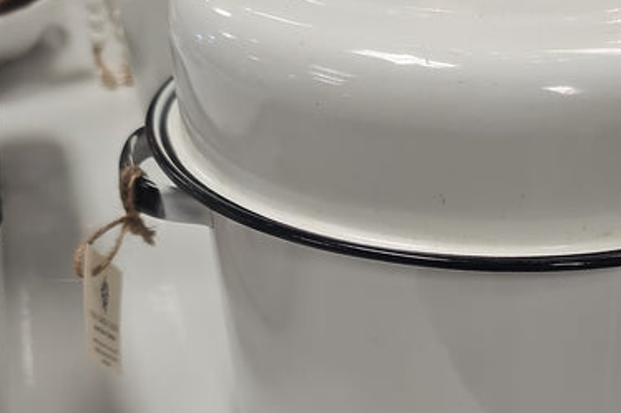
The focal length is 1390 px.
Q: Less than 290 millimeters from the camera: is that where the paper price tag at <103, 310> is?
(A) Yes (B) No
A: (B) No
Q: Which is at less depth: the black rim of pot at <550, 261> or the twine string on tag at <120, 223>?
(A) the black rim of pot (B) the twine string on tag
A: (A) the black rim of pot
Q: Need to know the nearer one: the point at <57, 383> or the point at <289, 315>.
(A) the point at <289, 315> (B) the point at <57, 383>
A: (A) the point at <289, 315>
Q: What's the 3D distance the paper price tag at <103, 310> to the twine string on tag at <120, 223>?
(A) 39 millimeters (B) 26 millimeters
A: (A) 39 millimeters
